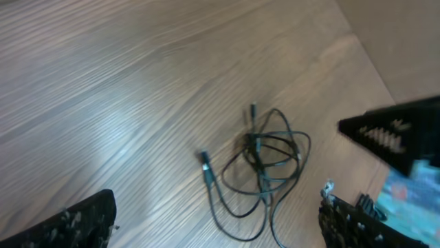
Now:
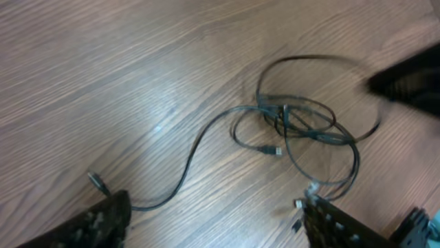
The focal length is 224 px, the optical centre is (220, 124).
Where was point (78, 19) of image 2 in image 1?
[25, 46]
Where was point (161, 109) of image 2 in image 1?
[125, 132]
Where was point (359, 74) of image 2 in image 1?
[304, 84]
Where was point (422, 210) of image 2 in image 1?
[367, 196]
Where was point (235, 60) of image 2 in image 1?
[194, 78]
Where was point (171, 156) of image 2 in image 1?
[140, 178]
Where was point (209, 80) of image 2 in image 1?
[171, 99]
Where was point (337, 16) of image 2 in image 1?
[279, 34]
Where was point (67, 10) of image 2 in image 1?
[11, 37]
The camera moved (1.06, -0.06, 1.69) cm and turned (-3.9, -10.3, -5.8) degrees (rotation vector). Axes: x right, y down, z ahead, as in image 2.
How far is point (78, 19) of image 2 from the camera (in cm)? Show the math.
In image 1: (25, 46)
Lens distortion: small
Corrected for the turn = (25, 46) rotated by (3.9, 10.3, 5.8) degrees = (91, 23)
Parallax in x = 91 - 78 = 13 px
Pixels from centre = 91 - 220 = -129 px
Depth = (focal length × move right - pixels from centre × move ahead) / parallax = (224 × 1.06 - (-129) × 1.69) / 13 = (237.44 - (-218.01)) / 13 = 455.45 / 13 = 35.0 cm
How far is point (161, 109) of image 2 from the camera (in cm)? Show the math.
In image 1: (125, 132)
Lens distortion: small
Corrected for the turn = (125, 132) rotated by (3.9, 10.3, 5.8) degrees = (170, 110)
Parallax in x = 170 - 161 = 9 px, too small to triangulate
Estimated depth ≈ 36.8 cm
